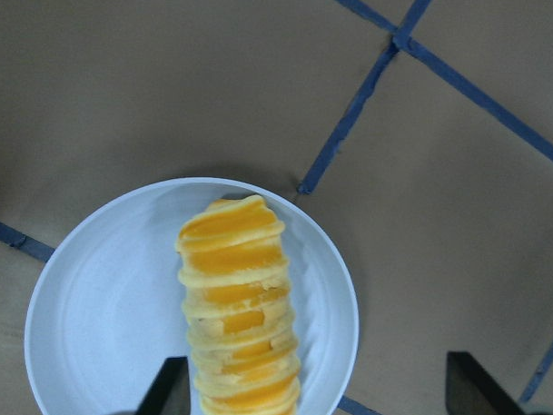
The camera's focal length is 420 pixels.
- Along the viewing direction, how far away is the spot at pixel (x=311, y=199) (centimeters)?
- 28.7 cm
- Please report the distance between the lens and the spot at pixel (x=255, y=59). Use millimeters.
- 273 mm
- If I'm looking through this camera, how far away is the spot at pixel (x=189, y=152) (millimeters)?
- 272 mm
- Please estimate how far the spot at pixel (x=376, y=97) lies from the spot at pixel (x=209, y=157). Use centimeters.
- 12.0 cm
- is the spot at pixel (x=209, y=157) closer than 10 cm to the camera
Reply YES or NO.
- NO
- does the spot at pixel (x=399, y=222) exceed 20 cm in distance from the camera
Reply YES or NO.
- YES
